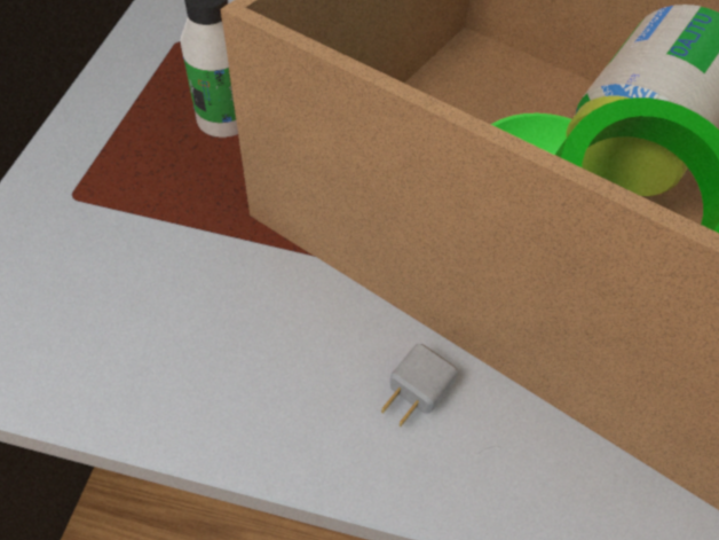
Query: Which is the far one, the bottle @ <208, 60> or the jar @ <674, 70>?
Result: the bottle
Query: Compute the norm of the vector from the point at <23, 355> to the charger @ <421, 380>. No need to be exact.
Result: about 25 centimeters
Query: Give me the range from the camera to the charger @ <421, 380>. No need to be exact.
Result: about 39 centimeters
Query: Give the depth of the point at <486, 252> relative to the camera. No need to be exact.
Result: about 34 centimeters
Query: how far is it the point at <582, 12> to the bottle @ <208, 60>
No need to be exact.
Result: about 30 centimeters
